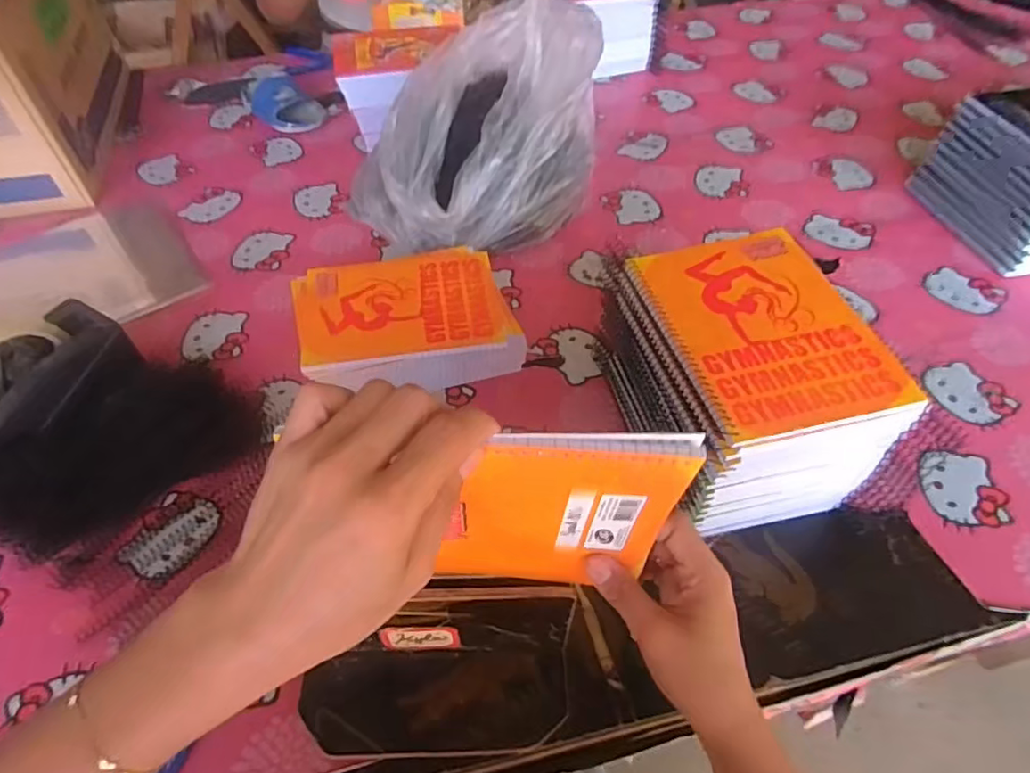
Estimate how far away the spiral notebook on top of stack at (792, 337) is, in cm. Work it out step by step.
Edges: (623, 264), (924, 408)
Physical size ≈ 25.7 cm
Apparent size = √((924 - 623)² + (408 - 264)²) = 334 px
Focal length ≈ 610 px
Distance from the camera = focal length × physical size / apparent size = 610 × 25.7 / 334 = 46.9 cm
